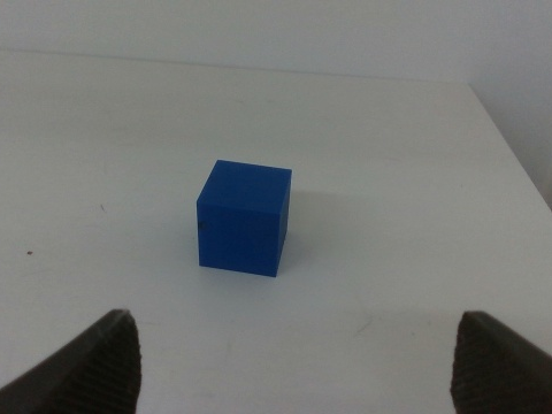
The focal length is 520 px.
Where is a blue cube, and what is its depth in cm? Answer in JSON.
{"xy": [240, 216], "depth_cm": 30.0}
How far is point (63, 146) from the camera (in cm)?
44.6
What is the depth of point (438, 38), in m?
0.58
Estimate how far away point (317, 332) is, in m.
0.29
